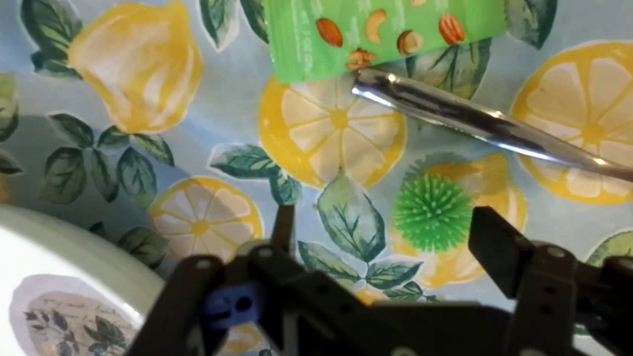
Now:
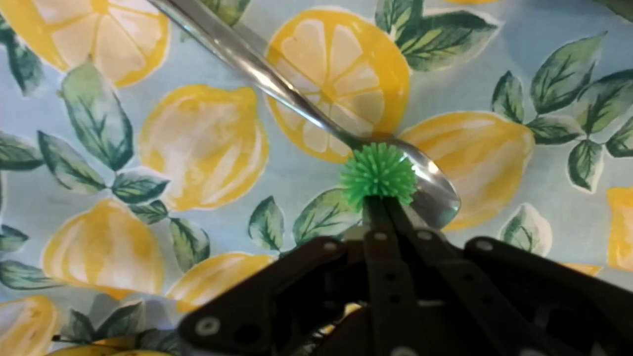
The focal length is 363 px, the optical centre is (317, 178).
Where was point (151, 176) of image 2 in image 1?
[404, 262]
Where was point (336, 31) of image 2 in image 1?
[593, 66]
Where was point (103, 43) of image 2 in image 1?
[346, 153]
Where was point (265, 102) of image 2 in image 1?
[518, 161]
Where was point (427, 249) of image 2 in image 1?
on the gripper
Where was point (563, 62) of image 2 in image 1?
out of view
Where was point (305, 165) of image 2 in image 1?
[575, 215]
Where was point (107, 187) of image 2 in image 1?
[361, 278]
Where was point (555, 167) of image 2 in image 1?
out of view
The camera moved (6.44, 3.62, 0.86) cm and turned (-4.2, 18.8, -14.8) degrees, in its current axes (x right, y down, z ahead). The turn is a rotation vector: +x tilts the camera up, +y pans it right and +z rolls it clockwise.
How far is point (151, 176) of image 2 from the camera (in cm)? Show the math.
In image 1: (404, 262)
Lens distortion: small
Without the rotation = (404, 262) rotated by (4.2, -18.8, 14.8) degrees = (264, 237)
Disparity in x = 264 − 151 = 113 px
Pixels from centre = 264 − 317 = -53 px
Depth = (focal length × move right − pixels from centre × move ahead) ÷ disparity = (363 × 6.44 − (-53) × 0.86) ÷ 113 = (2337.72 − (-45.58)) ÷ 113 = 2383.3 ÷ 113 = 21.1 cm
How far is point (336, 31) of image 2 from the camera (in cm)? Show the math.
In image 1: (593, 66)
Lens distortion: small
Without the rotation = (593, 66) rotated by (4.2, -18.8, 14.8) degrees = (460, 108)
Disparity in x = 460 − 336 = 124 px
Pixels from centre = 460 − 317 = 143 px
Depth = (focal length × move right − pixels from centre × move ahead) ÷ disparity = (363 × 6.44 − 143 × 0.86) ÷ 124 = (2337.72 − 122.98) ÷ 124 = 2214.74 ÷ 124 = 17.9 cm
